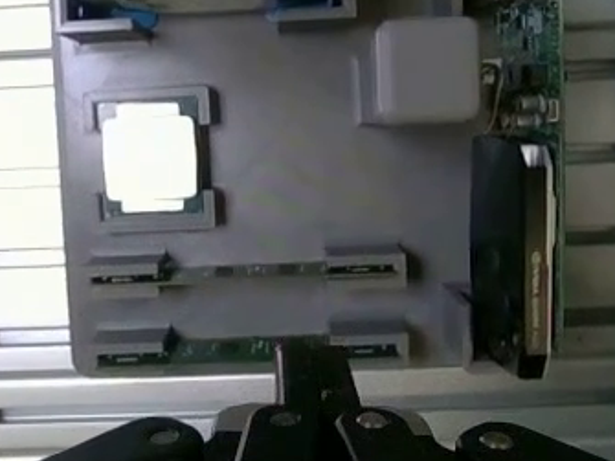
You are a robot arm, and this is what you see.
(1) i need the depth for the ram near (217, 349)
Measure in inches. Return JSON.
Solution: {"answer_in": 13.3}
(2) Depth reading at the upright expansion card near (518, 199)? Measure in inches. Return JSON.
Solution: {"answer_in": 10.7}
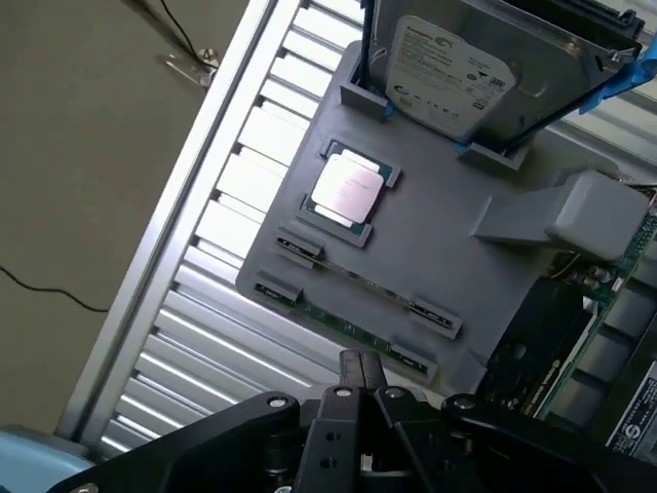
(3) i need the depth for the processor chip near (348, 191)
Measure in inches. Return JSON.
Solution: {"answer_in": 11.2}
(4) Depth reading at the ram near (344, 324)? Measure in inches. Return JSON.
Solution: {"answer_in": 11.6}
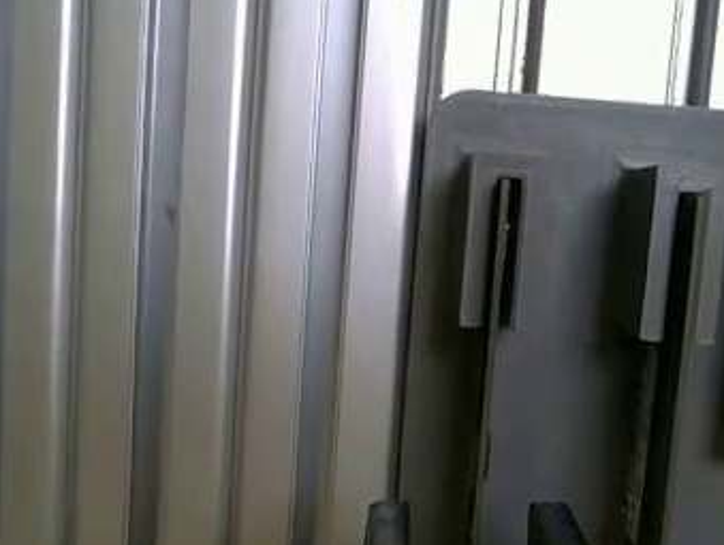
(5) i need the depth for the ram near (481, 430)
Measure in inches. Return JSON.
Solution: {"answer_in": 6.7}
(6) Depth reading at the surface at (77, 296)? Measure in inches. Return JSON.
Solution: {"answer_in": 8.1}
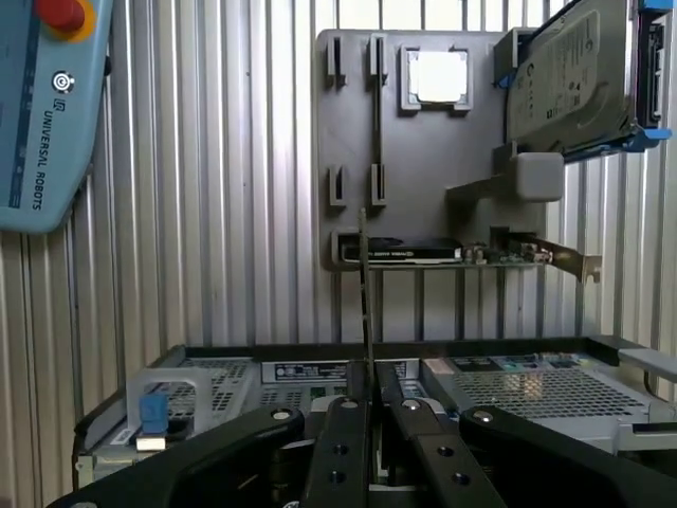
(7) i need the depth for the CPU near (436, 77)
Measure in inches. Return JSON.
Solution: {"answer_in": 14.2}
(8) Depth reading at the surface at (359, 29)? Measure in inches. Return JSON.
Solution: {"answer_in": 14.8}
